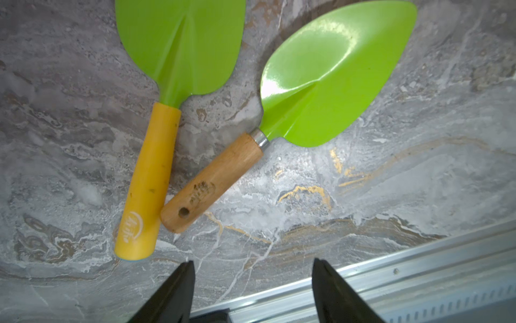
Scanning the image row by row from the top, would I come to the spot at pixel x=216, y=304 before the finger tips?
No.

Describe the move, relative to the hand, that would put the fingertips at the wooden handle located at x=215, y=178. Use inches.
1.0 in to the left, 1.1 in up and 1.6 in forward, relative to the hand.

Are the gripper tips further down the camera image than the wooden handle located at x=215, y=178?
Yes.

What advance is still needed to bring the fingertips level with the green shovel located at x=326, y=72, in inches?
2.8 in along the approach axis.

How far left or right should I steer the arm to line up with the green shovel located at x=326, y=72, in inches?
Approximately 1.9 in to the right.

